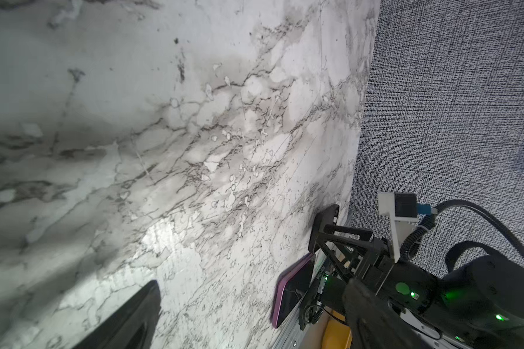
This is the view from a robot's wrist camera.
Prompt: How far does the phone at <294, 279> sit to either side of the jaws?
Response: Just about 7.0 cm right.

Prompt: Camera distance of the phone at <294, 279>?
Response: Somewhere near 30.3 cm.

